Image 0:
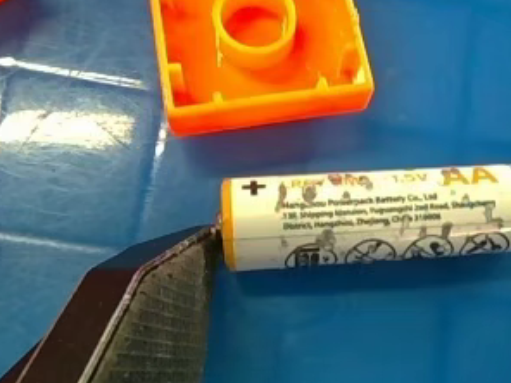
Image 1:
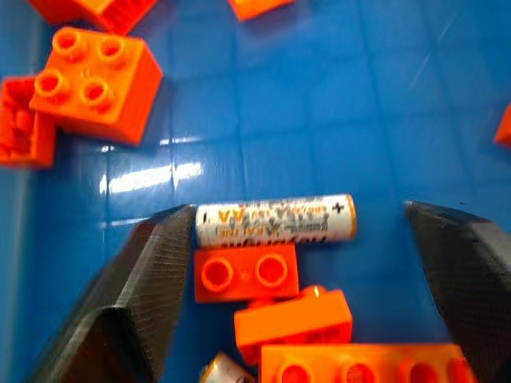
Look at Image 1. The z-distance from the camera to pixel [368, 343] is 99 millimetres.
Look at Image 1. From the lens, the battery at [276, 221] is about 99 millimetres away.
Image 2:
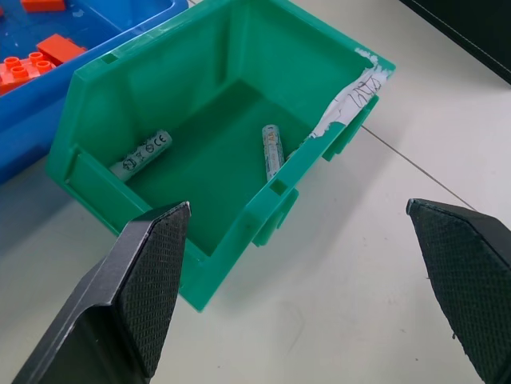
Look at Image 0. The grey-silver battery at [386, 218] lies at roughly 98 millimetres from the camera.
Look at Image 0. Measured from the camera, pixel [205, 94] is 111 millimetres away.
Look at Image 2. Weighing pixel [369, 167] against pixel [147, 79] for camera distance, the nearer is pixel [147, 79].
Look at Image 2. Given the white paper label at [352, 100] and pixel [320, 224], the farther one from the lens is pixel [320, 224].
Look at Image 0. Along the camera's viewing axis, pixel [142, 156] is 114 millimetres out.
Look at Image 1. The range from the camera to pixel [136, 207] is 112 millimetres.
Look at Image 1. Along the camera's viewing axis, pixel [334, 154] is 114 millimetres out.
